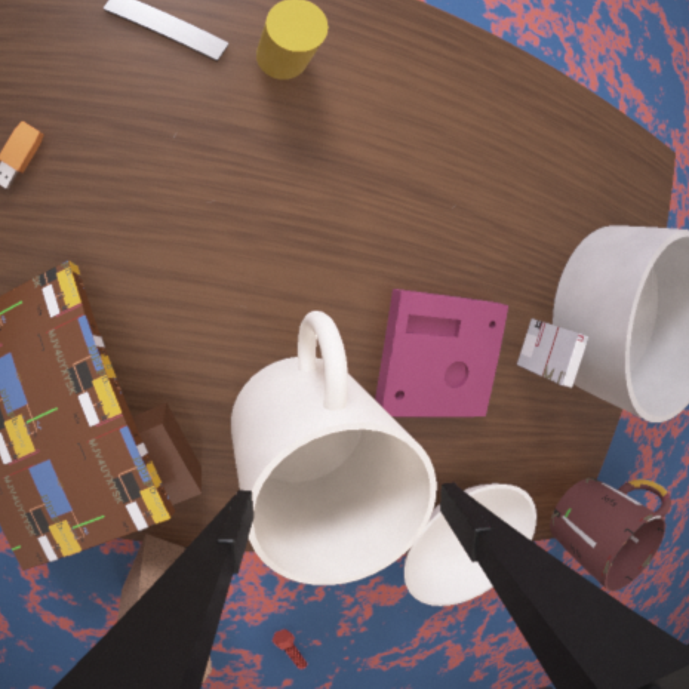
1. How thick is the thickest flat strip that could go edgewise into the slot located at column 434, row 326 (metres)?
~0.01m.
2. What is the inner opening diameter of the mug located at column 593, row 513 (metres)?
~0.08m.
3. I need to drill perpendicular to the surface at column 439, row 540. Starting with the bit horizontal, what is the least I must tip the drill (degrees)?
~90°.
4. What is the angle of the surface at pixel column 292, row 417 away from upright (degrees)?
~0°.
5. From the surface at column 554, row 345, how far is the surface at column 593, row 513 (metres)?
~0.17m.
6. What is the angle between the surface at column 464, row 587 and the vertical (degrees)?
~32°.
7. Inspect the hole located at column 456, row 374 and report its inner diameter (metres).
~0.02m.
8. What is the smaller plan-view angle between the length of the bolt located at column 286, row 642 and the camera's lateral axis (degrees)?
~72°.
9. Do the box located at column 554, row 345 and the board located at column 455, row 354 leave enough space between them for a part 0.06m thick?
No.
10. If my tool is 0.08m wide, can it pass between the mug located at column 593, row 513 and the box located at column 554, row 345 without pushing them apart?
Yes.
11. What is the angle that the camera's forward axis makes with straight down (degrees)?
~22°.
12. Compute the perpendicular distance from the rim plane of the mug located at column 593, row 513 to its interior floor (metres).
~0.08m.
